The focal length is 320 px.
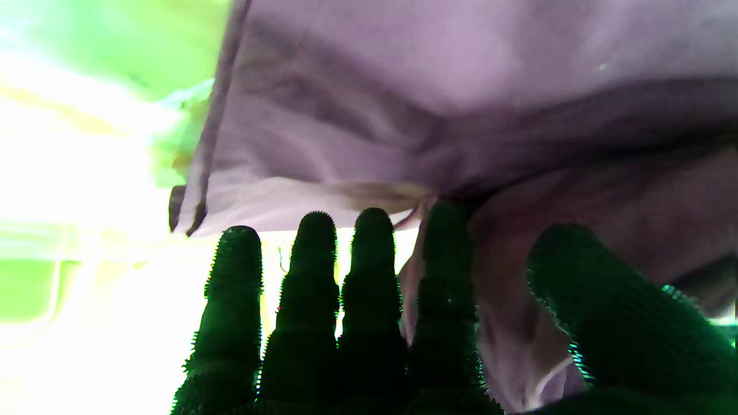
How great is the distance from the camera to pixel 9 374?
366mm

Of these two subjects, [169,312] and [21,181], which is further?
[169,312]

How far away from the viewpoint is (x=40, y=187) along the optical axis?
17.5cm

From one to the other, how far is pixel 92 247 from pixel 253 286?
13.67 inches

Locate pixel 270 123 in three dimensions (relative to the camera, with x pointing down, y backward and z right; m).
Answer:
(-0.036, -0.128, -0.038)

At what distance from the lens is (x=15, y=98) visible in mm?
105

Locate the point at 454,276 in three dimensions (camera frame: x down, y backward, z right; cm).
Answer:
(2.1, -10.4, 3.0)

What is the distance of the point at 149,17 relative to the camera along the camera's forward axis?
0.08 metres

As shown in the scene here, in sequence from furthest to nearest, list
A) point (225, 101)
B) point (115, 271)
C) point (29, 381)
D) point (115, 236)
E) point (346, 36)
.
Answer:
point (115, 271) > point (29, 381) > point (115, 236) > point (225, 101) > point (346, 36)

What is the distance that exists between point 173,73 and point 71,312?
1.624ft

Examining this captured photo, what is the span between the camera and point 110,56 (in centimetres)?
9.1

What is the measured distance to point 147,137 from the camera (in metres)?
0.13

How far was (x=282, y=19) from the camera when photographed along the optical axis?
0.08m

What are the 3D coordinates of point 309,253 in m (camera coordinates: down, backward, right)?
(0.014, -0.104, -0.018)

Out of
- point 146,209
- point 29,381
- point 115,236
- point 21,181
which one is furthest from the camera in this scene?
point 29,381

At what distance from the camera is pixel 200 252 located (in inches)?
15.85

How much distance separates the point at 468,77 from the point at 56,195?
0.24m

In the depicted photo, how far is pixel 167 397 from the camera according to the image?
1.458ft

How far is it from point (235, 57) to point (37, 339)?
0.52 meters

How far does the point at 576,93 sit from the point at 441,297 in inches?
3.30

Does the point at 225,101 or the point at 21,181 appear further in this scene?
the point at 21,181

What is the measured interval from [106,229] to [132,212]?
6.8cm
